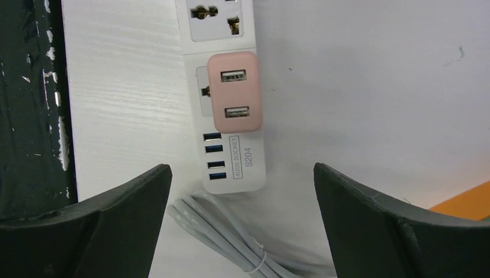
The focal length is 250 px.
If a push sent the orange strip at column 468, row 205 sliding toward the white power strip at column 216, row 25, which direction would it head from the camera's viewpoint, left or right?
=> Left.
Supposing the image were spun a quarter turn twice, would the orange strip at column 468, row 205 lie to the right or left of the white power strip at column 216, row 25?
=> Left.
